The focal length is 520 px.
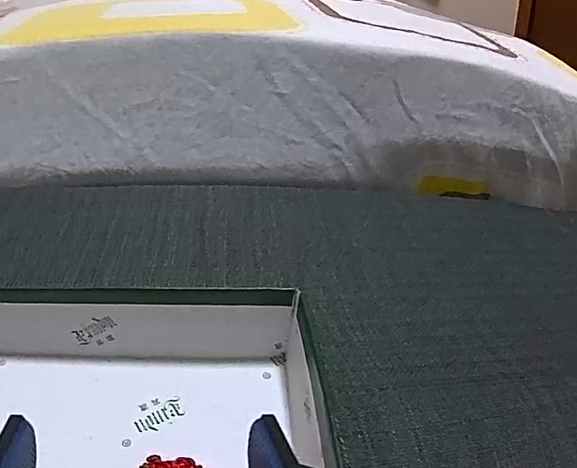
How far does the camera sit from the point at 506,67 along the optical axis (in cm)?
39.2

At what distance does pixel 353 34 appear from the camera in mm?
388

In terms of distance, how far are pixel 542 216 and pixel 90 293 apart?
0.355m

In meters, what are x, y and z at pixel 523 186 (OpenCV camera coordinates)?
(0.208, -0.046, 0.416)

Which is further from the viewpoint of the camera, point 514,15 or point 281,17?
point 514,15

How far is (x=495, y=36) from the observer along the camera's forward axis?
0.585m

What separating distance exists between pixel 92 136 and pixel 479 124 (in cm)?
29.8

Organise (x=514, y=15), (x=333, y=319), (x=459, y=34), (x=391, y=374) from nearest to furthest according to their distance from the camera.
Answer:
(x=391, y=374), (x=333, y=319), (x=459, y=34), (x=514, y=15)

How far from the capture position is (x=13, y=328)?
0.571 ft

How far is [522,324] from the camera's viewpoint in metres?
0.257

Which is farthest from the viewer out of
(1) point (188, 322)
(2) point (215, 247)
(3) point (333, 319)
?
(2) point (215, 247)

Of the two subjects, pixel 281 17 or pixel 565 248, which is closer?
pixel 565 248

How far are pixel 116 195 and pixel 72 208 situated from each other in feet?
0.103

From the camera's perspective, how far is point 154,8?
1.450 feet

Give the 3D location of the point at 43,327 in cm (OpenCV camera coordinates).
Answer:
(-9.2, 3.5, 17.6)

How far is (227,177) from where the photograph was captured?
0.372 m

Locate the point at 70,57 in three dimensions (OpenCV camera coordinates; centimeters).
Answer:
(-15.0, -13.3, 33.6)

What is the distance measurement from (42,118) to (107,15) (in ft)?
0.464

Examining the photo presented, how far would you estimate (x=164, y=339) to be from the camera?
0.609 ft

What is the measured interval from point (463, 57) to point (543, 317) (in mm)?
220

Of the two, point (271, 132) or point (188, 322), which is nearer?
point (188, 322)

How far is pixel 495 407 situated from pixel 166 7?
1.390ft

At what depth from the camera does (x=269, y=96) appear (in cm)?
36.2
